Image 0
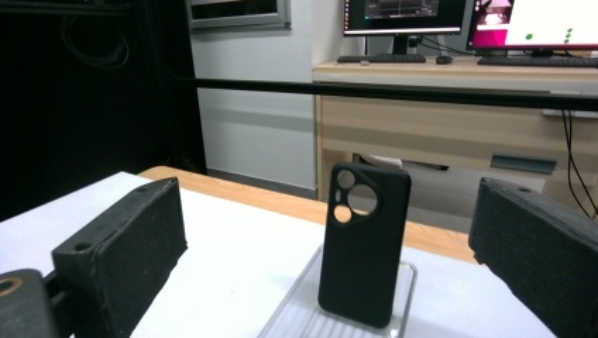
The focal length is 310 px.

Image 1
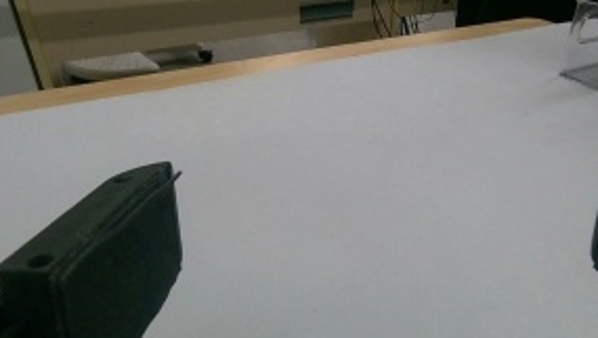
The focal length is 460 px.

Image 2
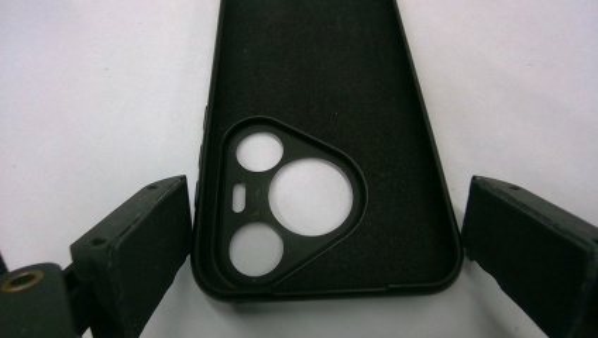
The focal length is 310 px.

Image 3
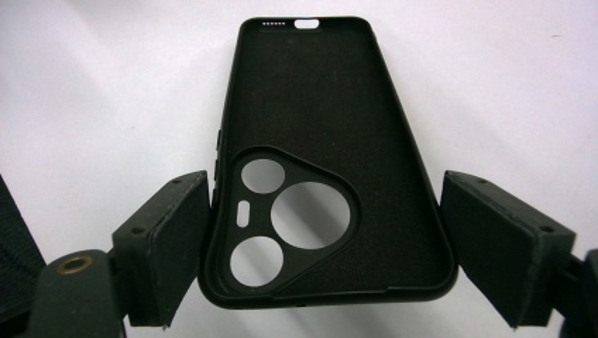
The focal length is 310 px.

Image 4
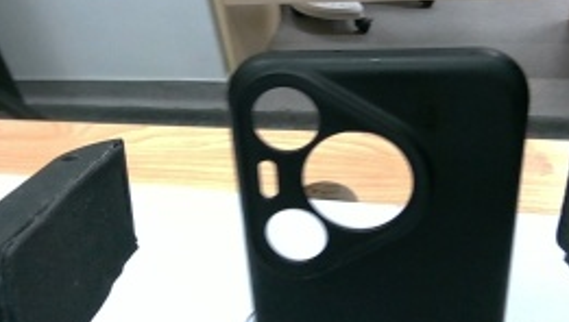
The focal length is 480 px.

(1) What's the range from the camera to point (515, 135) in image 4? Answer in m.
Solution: 0.11 m
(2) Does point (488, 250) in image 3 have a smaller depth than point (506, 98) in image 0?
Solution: yes
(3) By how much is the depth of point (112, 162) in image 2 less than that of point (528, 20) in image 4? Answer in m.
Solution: 1.65 m
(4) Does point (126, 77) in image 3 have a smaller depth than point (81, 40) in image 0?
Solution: yes
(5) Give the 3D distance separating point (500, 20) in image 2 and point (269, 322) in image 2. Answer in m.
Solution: 0.16 m
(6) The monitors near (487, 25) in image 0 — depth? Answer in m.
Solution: 1.43 m
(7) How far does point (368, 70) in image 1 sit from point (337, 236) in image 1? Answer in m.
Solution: 0.24 m
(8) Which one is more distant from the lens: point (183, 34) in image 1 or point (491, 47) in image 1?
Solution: point (183, 34) in image 1
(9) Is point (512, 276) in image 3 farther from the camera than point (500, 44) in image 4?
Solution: no
